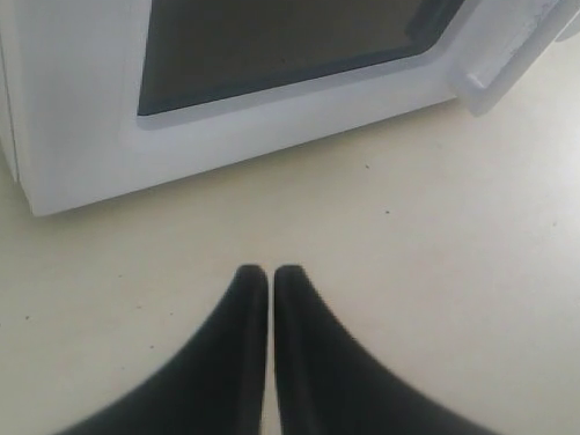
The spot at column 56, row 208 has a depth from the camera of 31.3 centimetres.
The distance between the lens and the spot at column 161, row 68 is 26.0 centimetres.
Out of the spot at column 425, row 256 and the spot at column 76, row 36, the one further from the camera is the spot at column 425, row 256.
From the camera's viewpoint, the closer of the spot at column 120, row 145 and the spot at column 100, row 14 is the spot at column 100, row 14.
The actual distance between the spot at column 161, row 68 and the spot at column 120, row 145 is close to 5.1 centimetres.
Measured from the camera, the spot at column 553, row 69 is 57.7 centimetres away.
